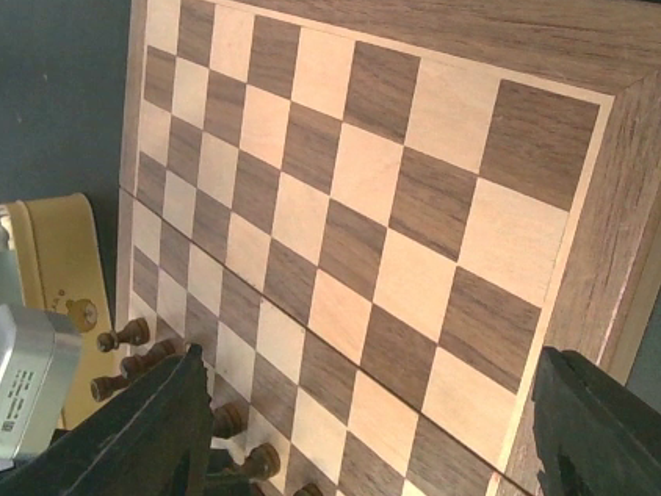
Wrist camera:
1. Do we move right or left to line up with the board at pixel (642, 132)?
Right
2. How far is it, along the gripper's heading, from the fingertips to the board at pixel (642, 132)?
7.0 cm
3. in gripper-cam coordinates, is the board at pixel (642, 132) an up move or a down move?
Up
